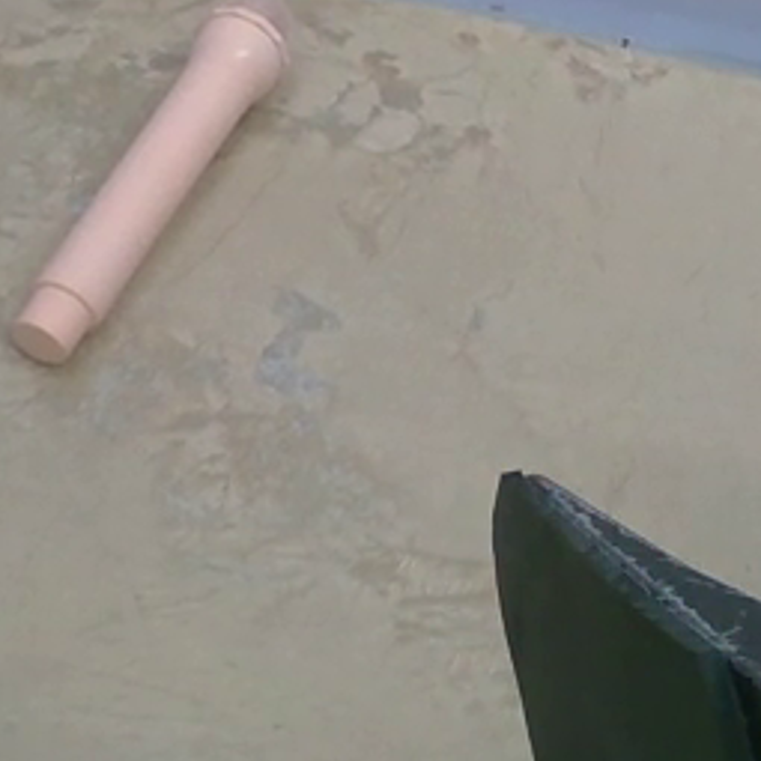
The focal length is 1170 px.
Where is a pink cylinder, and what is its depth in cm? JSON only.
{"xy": [237, 58], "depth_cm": 55.4}
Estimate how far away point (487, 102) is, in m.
0.634
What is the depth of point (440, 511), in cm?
46.7
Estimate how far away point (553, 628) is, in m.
0.122
